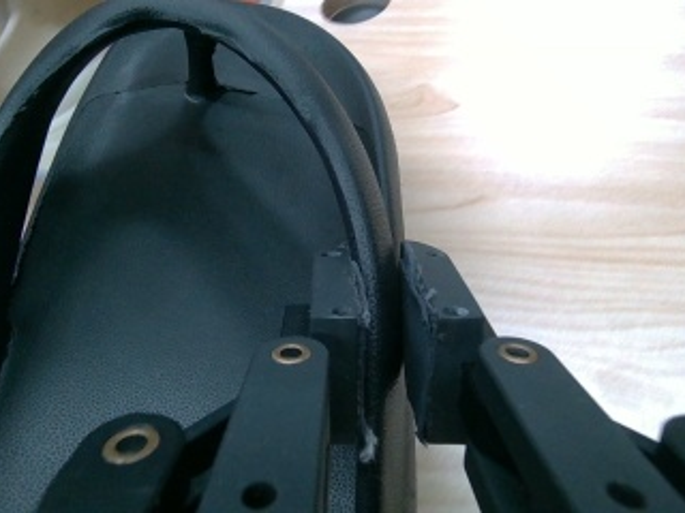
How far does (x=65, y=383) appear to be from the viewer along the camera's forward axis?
0.139m

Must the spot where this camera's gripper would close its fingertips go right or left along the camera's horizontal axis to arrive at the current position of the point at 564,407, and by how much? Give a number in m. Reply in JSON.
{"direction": "right", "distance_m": 0.020}

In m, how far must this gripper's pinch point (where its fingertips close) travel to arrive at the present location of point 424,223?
0.117

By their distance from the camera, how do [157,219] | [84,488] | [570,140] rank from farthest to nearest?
[570,140], [157,219], [84,488]

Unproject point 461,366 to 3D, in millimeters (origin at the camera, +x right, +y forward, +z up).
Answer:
(19, 75, -18)

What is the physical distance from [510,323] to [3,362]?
0.185 metres

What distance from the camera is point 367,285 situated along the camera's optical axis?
90 millimetres

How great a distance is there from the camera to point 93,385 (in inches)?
5.36

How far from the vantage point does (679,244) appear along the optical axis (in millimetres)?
192

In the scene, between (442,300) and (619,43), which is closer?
(442,300)

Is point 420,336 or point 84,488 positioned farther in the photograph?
point 420,336

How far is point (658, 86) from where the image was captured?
0.772 feet

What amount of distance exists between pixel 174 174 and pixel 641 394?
0.189m

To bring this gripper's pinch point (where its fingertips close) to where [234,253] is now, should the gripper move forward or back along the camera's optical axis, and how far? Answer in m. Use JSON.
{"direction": "forward", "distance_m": 0.041}

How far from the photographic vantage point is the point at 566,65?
0.838ft

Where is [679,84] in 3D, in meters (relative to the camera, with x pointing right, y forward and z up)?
(0.169, 0.233, 0.087)

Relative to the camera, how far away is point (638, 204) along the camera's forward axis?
0.205 meters

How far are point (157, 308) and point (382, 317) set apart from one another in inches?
3.51

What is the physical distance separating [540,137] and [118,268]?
7.95 inches

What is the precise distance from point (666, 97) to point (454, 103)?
0.338ft

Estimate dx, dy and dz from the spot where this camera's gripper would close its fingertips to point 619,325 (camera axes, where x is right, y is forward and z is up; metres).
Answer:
(0.100, 0.068, -0.021)

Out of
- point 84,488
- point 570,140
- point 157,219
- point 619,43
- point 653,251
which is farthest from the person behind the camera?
point 619,43

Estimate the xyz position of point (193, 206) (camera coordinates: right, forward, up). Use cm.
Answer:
(-5.3, 16.6, 1.8)

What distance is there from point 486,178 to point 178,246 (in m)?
0.148

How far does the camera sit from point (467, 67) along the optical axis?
270mm

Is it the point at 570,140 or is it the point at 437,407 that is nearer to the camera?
the point at 437,407

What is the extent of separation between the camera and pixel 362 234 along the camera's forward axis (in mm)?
92
